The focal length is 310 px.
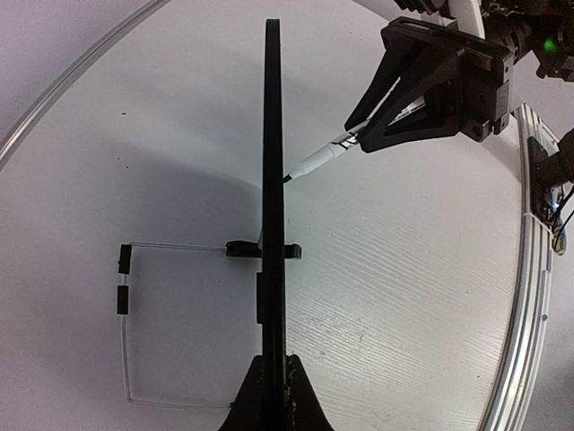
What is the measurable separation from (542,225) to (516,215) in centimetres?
7.9

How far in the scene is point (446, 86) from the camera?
0.165 metres

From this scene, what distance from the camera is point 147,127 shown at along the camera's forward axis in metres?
0.323

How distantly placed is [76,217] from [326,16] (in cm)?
50.6

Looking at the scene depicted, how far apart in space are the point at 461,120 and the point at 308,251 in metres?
0.198

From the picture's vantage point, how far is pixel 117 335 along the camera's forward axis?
246mm

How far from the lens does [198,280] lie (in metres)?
0.283

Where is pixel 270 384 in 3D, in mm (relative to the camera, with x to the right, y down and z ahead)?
(-2, 45, 69)

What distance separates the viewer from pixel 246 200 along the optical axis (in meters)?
0.322

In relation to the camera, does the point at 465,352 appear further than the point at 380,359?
Yes

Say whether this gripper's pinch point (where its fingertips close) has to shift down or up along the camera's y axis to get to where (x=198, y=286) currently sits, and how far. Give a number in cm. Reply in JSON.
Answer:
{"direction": "down", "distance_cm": 2.2}

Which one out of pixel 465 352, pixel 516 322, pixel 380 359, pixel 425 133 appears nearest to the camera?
pixel 425 133

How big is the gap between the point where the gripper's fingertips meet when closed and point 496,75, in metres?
0.193

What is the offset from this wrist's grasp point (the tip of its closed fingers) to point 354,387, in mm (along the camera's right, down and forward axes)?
(79, 136, 186)

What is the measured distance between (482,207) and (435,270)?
15.4cm

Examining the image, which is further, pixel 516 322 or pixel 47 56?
pixel 516 322

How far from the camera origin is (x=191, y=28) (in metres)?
0.394

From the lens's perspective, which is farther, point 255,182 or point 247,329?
point 255,182

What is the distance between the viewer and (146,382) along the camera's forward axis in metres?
0.238

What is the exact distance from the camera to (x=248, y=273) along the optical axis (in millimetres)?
297

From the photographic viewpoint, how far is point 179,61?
1.202ft

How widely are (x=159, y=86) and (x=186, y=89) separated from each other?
36 mm

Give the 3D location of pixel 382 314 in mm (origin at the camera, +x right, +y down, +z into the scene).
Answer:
(114, 116, 313)

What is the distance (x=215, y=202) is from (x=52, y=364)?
245 millimetres

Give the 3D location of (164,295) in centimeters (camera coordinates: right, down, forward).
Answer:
(-11.0, 8.2, 27.0)

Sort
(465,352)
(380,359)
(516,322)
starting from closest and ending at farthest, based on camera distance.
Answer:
(380,359) < (465,352) < (516,322)

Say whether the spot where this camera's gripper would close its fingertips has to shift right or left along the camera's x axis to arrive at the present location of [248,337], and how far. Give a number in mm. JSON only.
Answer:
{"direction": "left", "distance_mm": 30}
